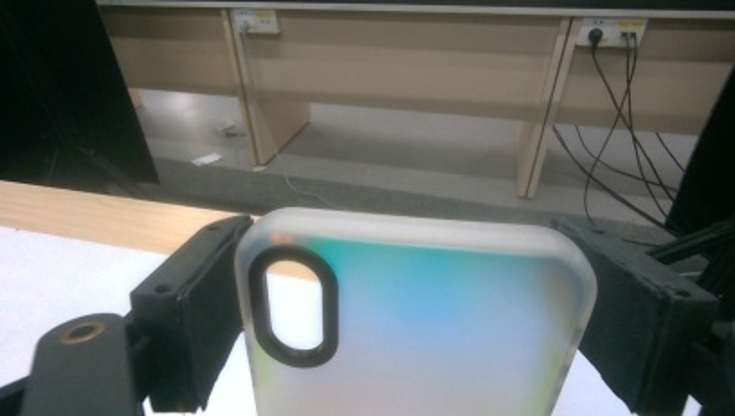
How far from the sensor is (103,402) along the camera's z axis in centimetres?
5.1

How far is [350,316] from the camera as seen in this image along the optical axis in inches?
3.21

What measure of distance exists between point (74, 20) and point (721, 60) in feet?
6.30

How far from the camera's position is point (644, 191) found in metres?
1.59

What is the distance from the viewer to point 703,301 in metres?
0.07

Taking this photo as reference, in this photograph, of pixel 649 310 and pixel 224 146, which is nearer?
pixel 649 310

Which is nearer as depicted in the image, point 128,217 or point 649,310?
point 649,310

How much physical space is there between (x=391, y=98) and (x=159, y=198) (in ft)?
3.33

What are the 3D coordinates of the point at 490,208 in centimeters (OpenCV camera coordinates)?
(48.5, 0.0, 154.7)

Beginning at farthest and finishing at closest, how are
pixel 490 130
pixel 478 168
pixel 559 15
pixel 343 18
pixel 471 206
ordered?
pixel 490 130
pixel 478 168
pixel 471 206
pixel 343 18
pixel 559 15

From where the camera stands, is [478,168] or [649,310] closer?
[649,310]

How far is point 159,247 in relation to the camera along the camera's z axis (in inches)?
15.31

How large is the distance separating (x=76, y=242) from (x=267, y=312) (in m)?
0.39

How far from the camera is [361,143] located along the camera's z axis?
2024mm

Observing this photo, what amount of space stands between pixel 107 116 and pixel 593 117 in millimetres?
1667

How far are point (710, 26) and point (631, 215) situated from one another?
0.65 m

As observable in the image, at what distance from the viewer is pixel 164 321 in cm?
6.9

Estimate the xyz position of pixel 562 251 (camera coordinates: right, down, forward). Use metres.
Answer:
(0.037, 0.008, 0.074)

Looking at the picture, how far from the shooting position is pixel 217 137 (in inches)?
82.40

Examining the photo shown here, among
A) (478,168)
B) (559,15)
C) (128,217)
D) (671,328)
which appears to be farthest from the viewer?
(478,168)

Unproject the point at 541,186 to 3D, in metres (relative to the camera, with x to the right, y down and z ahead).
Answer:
(0.739, -0.092, 1.673)

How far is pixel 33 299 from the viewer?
12.30 inches

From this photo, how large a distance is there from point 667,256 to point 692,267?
314 mm
